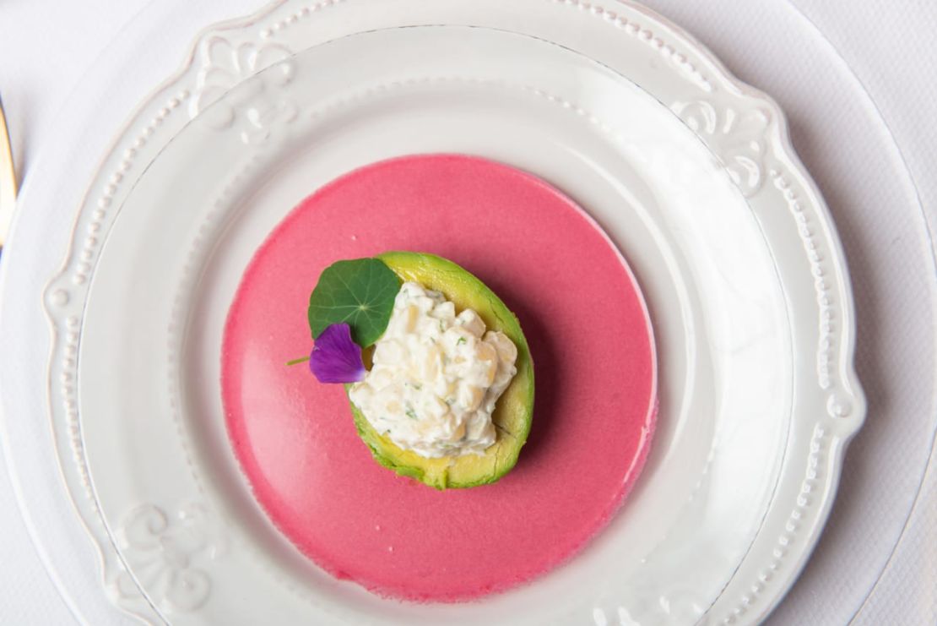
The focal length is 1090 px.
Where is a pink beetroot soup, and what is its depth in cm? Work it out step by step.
Pixel: (567, 376)
Edges: (365, 585), (526, 173)
Apparent span = sqrt((526 - 365)**2 + (585 - 173)**2) = 442 px
Real span ~ 15.5 cm
Distance = focal length * real span / apparent span = 1090 * 15.5 / 442 = 38.2 cm
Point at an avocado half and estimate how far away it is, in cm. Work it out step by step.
Pixel: (506, 405)
Edges: (457, 265), (465, 487)
Apparent span = sqrt((465 - 457)**2 + (487 - 265)**2) = 222 px
Real span ~ 7.3 cm
Distance = focal length * real span / apparent span = 1090 * 7.3 / 222 = 35.8 cm
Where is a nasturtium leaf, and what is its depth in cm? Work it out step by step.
Pixel: (354, 299)
Edges: (309, 320), (399, 279)
Apparent span = sqrt((399 - 309)**2 + (320 - 279)**2) = 99 px
Real span ~ 3.3 cm
Distance = focal length * real span / apparent span = 1090 * 3.3 / 99 = 36.3 cm
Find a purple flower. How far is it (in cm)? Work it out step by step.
Pixel: (337, 356)
Edges: (327, 326), (345, 382)
Apparent span = sqrt((345 - 327)**2 + (382 - 326)**2) = 59 px
Real span ~ 1.9 cm
Distance = focal length * real span / apparent span = 1090 * 1.9 / 59 = 35.1 cm
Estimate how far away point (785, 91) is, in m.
0.38
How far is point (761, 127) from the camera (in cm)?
36.2
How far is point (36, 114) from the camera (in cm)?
39.7
